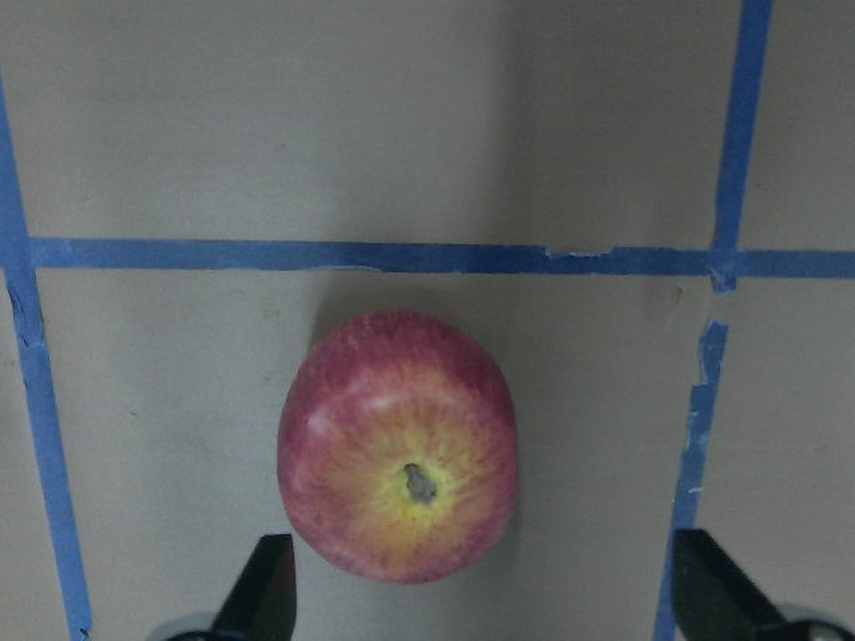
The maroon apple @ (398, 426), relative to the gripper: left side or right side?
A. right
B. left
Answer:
B. left
